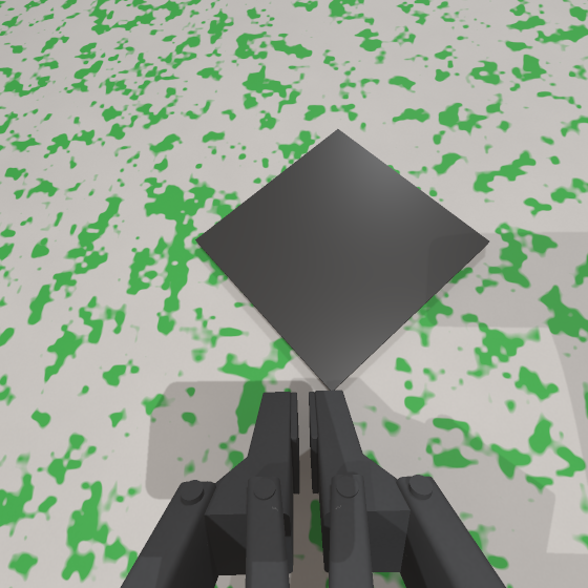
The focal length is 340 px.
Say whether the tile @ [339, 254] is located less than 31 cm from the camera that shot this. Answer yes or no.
Yes.

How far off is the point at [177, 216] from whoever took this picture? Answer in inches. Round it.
About 6 in.

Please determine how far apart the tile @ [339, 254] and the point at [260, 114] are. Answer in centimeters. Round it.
9 cm

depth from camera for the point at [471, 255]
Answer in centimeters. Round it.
13 cm.

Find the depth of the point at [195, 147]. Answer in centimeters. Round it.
About 16 cm from the camera.

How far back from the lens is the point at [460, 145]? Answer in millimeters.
149 mm from the camera.

